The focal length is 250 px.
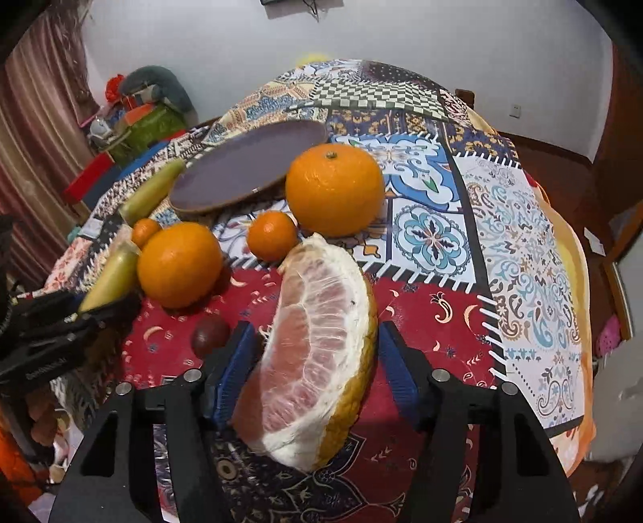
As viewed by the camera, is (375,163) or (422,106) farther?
(422,106)

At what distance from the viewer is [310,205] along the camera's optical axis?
144mm

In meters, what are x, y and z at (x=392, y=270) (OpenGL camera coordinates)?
(0.046, -0.002, -0.142)

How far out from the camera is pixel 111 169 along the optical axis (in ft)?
2.657

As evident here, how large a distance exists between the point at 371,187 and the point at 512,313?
0.119 m

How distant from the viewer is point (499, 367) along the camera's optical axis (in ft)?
0.310

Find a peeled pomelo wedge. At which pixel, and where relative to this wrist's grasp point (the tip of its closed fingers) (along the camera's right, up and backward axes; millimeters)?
[317, 342], offset (0, 6, 32)

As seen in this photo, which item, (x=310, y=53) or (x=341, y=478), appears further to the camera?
(x=310, y=53)

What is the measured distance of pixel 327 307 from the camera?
10.8 cm

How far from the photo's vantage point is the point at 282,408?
0.272 feet

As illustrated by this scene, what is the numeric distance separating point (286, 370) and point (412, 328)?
0.216ft

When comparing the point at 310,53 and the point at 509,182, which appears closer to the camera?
the point at 509,182

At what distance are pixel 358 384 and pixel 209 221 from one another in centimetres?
19.0

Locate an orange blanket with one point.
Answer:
(579, 281)

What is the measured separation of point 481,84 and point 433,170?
1.463 m

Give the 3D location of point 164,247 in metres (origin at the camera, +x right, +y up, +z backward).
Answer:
(-0.091, 0.012, -0.132)

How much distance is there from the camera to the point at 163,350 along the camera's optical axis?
0.414 feet

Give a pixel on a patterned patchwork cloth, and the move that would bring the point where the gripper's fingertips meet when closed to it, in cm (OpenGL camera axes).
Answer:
(522, 241), offset (16.2, 5.7, -1.4)

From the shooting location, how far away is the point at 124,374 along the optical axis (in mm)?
117

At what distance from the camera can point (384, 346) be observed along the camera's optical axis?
0.318 ft
